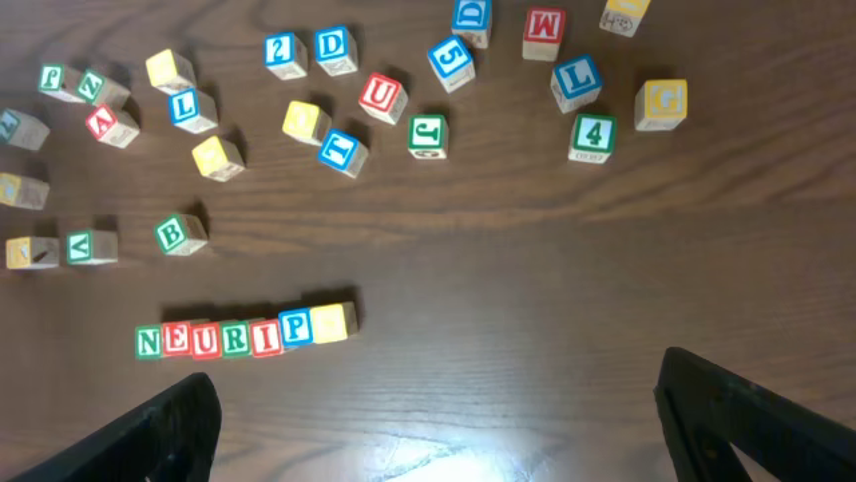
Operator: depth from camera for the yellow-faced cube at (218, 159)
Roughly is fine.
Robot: It's 41 centimeters away.
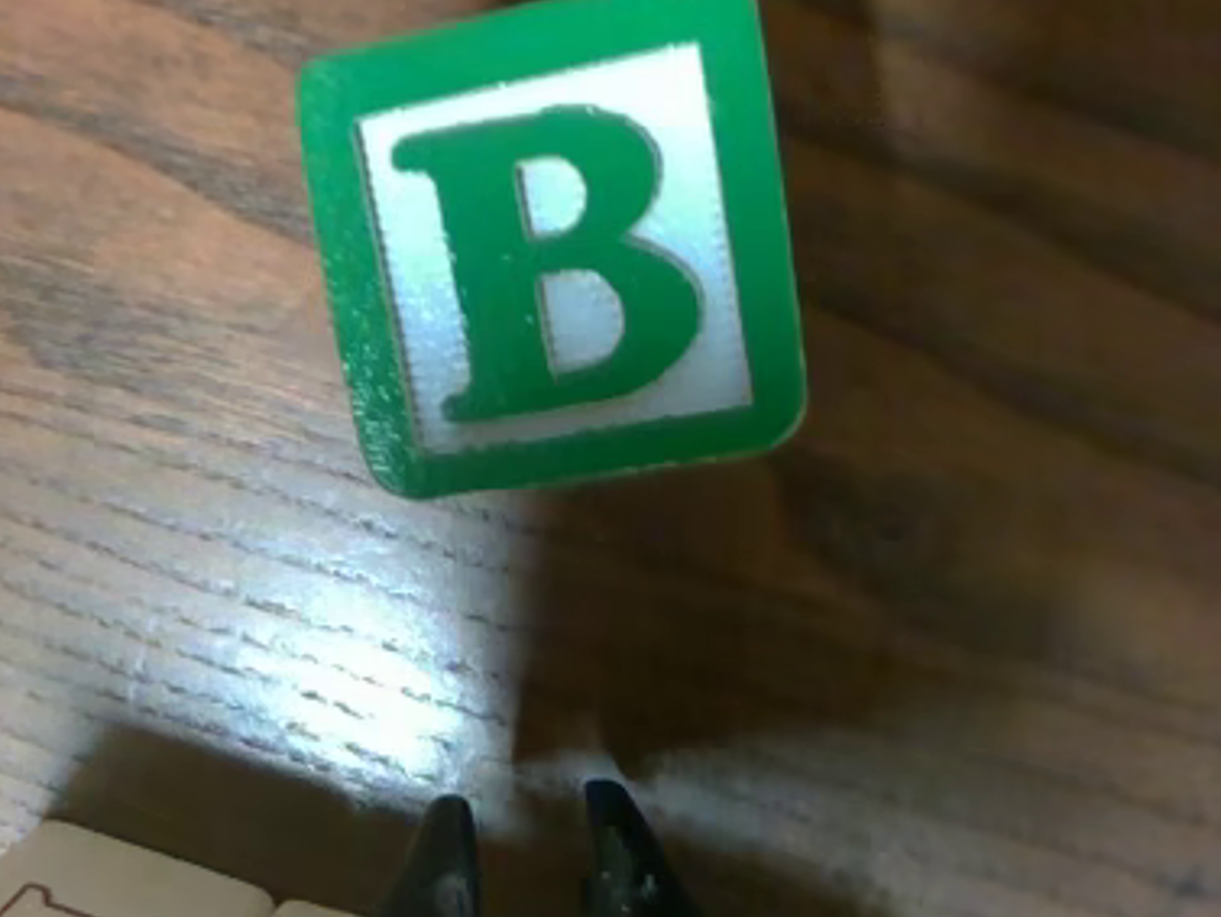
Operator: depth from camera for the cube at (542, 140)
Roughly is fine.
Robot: It's 7 centimeters away.
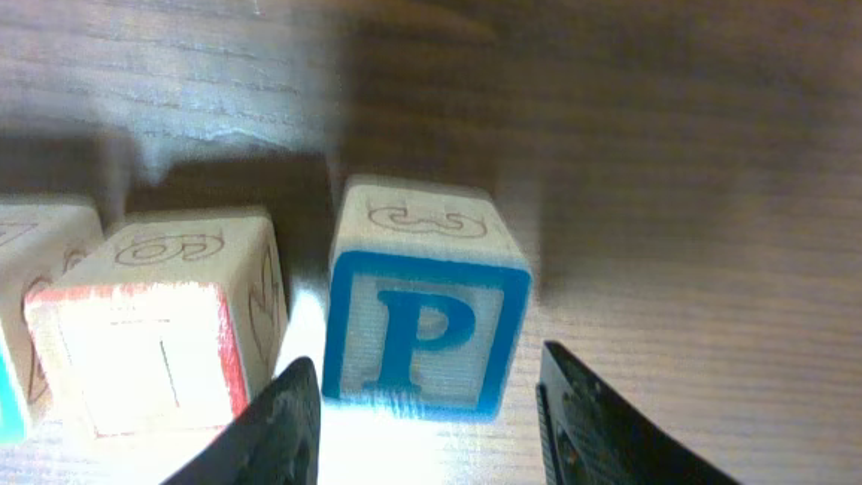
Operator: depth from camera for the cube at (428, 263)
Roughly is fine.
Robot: It's 8 centimeters away.
